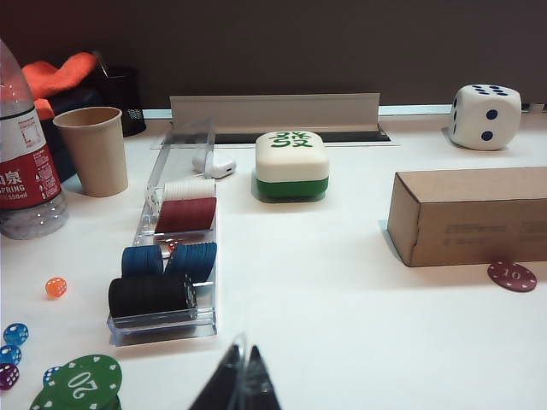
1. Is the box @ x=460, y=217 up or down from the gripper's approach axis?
down
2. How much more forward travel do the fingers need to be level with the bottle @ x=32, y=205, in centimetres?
27.0 centimetres
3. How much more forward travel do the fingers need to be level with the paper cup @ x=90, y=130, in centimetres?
34.8 centimetres
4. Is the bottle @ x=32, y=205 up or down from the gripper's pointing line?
down
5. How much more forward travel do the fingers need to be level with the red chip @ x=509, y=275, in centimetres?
20.6 centimetres
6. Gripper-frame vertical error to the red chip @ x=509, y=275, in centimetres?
13.9 centimetres down
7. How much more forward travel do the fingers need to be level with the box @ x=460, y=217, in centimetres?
22.4 centimetres
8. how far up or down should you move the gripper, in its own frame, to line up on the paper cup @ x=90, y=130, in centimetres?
5.5 centimetres down
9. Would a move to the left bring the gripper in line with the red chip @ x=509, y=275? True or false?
false
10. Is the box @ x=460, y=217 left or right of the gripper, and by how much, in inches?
6.3 inches to the right
